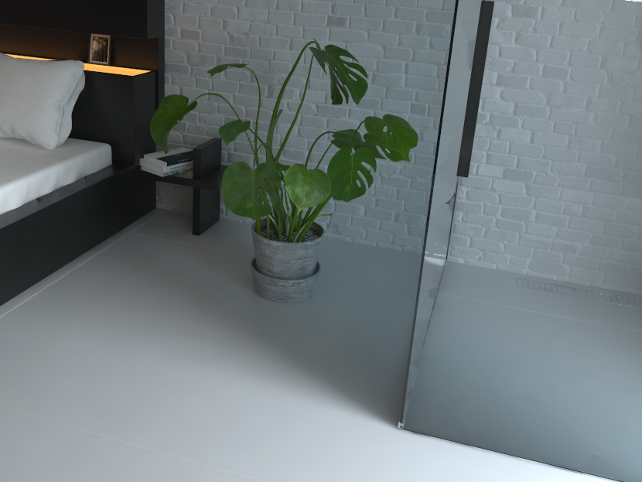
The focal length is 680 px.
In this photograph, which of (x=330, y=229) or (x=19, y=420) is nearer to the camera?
(x=19, y=420)

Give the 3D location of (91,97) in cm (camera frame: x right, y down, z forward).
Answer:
(-112, -70, 327)

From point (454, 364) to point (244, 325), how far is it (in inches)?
36.6

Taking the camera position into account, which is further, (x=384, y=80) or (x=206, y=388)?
(x=384, y=80)

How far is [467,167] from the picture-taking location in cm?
178

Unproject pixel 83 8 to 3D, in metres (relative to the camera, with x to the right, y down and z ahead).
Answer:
(-1.16, -1.14, 3.24)

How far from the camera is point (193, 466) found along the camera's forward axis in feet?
6.28

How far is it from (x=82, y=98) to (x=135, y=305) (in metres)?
1.20

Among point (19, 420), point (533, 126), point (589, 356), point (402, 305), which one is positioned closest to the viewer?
point (533, 126)

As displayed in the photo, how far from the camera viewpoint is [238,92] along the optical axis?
3378 mm

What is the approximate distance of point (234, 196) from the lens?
2.44 meters

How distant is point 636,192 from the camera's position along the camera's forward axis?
1.71 metres

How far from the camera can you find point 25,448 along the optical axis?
192 centimetres

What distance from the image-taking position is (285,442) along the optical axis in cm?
204

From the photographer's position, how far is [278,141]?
3414 mm

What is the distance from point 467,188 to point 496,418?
70 centimetres

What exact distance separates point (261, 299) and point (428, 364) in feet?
3.29

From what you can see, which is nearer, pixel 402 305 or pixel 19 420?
pixel 19 420

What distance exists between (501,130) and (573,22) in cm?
30

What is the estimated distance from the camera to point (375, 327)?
271cm

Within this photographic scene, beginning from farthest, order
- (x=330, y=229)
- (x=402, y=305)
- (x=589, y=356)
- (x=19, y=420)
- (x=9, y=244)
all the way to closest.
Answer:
(x=330, y=229)
(x=402, y=305)
(x=9, y=244)
(x=19, y=420)
(x=589, y=356)

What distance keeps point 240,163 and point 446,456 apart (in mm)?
1174

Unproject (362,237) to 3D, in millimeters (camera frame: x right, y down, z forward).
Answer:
(209, -17, 3480)
